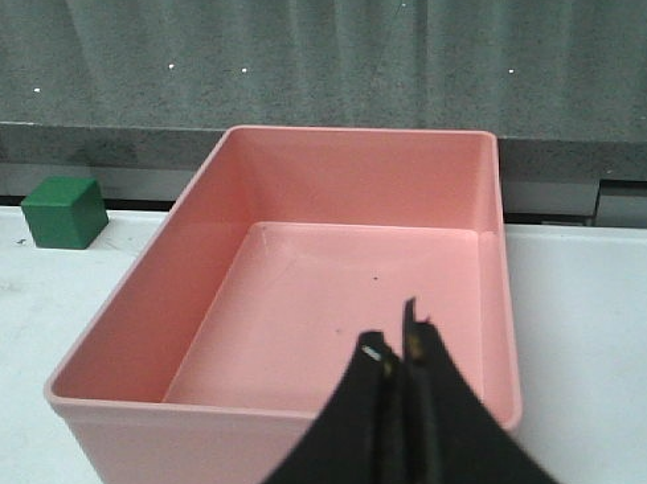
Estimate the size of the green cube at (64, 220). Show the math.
Real size ~ 6.6 cm
Endpoints: (64, 177), (64, 247)
Size in pixels = 247 - 177 = 70 px
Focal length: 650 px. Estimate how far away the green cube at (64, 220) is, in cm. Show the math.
Depth = focal length * real size / size in pixels = 650 * 6.6 / 70 = 61.3 cm
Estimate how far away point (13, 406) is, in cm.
45.1
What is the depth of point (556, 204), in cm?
62.7
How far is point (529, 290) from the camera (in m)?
0.543
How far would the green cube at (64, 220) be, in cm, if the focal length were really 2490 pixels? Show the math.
Depth = focal length * real size / size in pixels = 2490 * 6.6 / 70 = 234.8 cm
